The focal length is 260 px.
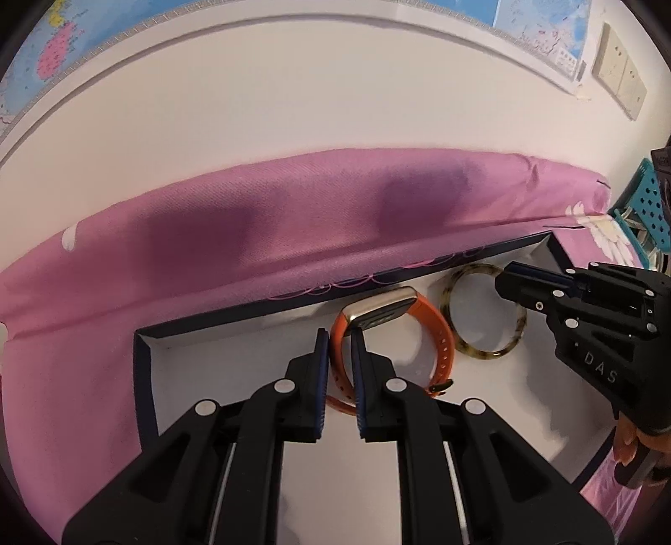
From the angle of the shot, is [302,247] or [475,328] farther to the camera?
[302,247]

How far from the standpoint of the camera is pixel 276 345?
0.437 feet

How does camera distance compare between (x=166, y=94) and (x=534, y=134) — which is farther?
(x=534, y=134)

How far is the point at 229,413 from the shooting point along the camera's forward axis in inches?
2.60

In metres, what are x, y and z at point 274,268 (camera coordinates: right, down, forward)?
(-0.049, -0.002, 0.194)

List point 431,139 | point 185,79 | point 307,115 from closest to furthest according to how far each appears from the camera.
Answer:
point 185,79 → point 307,115 → point 431,139

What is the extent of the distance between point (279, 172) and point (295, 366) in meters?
0.12

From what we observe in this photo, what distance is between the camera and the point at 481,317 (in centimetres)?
14.9

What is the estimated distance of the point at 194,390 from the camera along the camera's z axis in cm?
11.5

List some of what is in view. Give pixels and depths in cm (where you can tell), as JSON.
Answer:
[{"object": "gold case", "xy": [377, 302], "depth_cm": 12.1}, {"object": "teal perforated basket", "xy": [648, 206]}, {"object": "tortoiseshell bangle", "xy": [487, 312]}, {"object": "pink flowered cloth", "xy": [210, 235], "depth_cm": 16.3}]

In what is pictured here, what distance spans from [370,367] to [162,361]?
0.384 ft

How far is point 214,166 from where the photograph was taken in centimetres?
14.8

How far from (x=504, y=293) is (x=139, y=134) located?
253mm

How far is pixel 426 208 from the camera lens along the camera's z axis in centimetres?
20.0

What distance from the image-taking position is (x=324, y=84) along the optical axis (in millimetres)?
124

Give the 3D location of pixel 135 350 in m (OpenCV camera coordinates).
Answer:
(-0.104, 0.041, 0.097)

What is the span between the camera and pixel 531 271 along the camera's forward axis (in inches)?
4.93

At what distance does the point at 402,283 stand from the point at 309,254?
8.5cm
